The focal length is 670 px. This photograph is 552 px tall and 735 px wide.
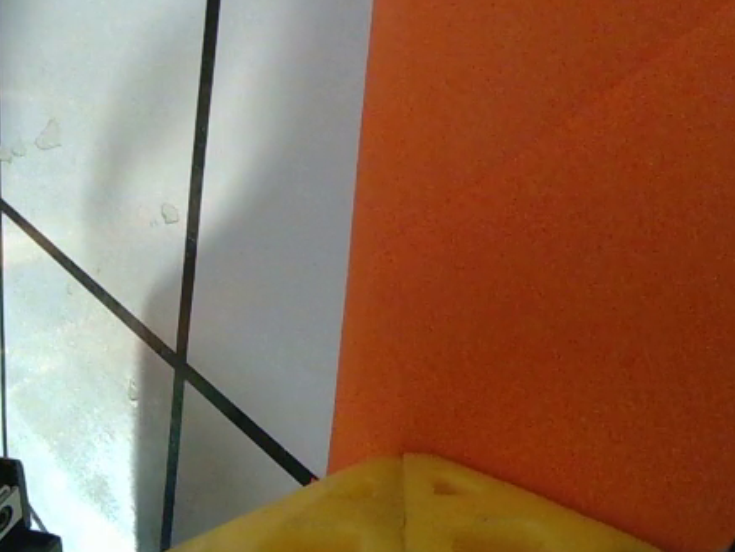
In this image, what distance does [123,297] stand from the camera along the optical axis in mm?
150

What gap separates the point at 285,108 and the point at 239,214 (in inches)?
0.87

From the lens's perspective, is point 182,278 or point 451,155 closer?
point 451,155

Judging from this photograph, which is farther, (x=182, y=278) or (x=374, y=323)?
(x=182, y=278)

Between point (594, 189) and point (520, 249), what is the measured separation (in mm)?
11

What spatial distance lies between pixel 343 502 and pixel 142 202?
3.31 inches

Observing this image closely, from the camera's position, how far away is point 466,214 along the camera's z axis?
7.5cm

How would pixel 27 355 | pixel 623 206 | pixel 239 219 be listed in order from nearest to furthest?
pixel 623 206 → pixel 239 219 → pixel 27 355

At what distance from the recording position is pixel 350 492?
80 millimetres

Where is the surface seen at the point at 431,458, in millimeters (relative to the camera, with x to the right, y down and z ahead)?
(8, 24, 87)

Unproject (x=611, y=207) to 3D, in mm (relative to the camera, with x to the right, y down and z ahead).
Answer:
(23, -6, 62)

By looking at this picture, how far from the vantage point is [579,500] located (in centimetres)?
7.2

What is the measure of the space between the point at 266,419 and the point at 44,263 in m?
0.095

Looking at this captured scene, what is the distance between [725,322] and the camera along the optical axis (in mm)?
57

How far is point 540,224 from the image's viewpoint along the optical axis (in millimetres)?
68

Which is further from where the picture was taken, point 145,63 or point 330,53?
point 145,63

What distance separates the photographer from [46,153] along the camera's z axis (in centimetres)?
16.6

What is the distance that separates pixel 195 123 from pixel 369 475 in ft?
0.228

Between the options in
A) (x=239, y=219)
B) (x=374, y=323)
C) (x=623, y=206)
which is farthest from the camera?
(x=239, y=219)

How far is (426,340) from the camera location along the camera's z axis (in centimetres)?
8.3

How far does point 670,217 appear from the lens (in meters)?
0.058

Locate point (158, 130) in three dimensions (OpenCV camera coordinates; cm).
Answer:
(-4.0, -2.8, 12.8)

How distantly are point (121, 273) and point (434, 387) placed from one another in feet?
0.301
